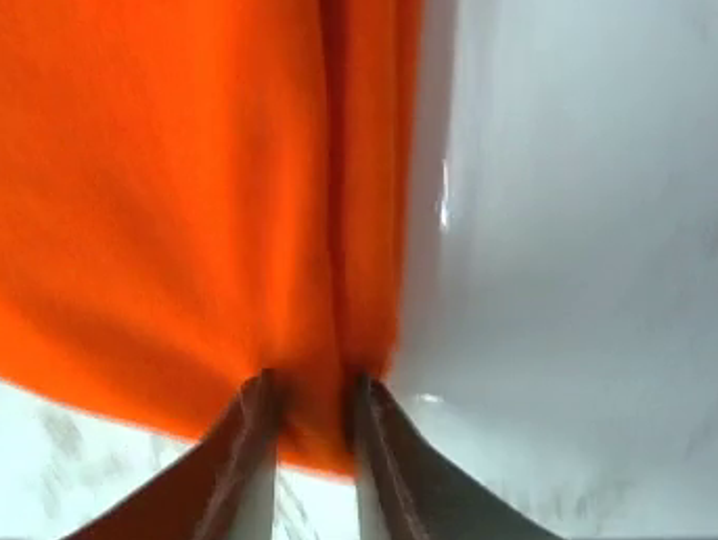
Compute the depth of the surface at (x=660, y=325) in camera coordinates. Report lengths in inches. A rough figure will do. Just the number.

5

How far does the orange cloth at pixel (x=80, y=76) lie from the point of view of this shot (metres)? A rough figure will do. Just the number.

0.16

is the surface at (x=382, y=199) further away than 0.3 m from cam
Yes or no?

No

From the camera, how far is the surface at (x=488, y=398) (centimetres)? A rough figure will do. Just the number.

15

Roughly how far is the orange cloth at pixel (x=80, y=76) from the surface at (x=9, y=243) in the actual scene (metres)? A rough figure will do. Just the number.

0.04

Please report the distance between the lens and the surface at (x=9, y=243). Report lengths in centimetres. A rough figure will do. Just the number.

18

